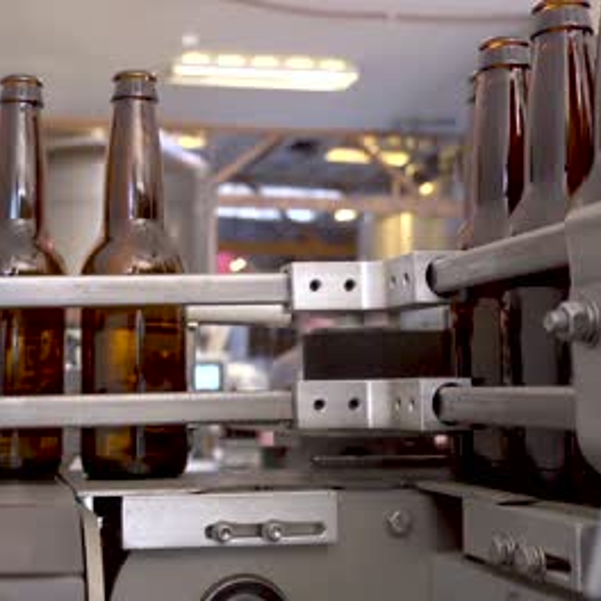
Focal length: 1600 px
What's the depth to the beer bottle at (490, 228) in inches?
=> 35.2
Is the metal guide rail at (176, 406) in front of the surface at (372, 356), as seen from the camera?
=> yes
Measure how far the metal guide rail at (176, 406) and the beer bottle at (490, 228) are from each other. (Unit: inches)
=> 8.5
